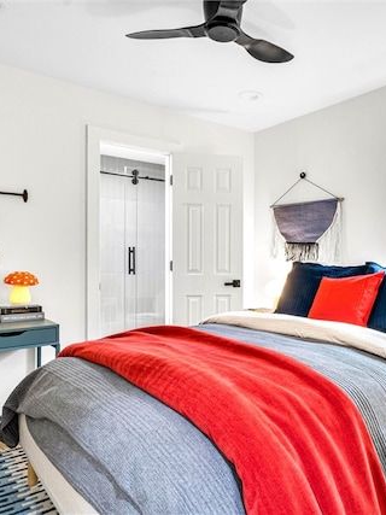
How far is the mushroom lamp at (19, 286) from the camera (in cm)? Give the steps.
Edges: (3, 282), (39, 282)
True span ≈ 24.1 cm
Span in the image = 39 - 3 = 36 px
Focal length ≈ 420 px
Depth = focal length · true span / span in the image = 420 · 24.1 / 36 = 281.2 cm
